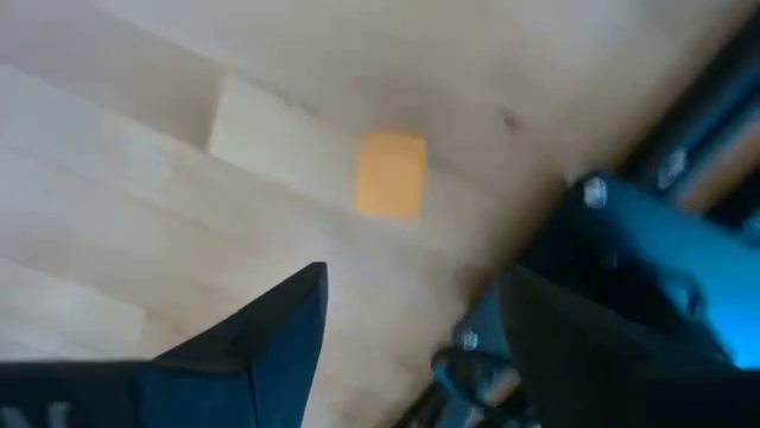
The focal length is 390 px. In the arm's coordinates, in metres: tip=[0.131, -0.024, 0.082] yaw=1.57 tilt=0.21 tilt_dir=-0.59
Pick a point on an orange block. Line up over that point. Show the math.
Orange block: pixel (390, 175)
Spot straight below the gripper: (421, 173)
Error right in the picture ≈ -0.014 m
Error up in the picture ≈ -0.002 m
Picture right, in the arm's axes = (cos(yaw), sin(yaw)) = (cos(1.57), sin(1.57)) = (0.001, 1.000)
Picture up, in the arm's axes = (-sin(yaw), cos(yaw)) = (-1.000, 0.001)
Move = error right × picture right + error up × picture up = -0.014 × (0.001, 1.000) + (-0.002) × (-1.000, 0.001) = (0.002, -0.014) m
New position = tip + move = (0.131, -0.024) + (0.002, -0.014) = (0.133, -0.038) m
Length of the move = √(0.002² + (-0.014)²) = 0.014 m
Lined up before moving (within 0.02 m)? 0.014 < 0.02, so yes
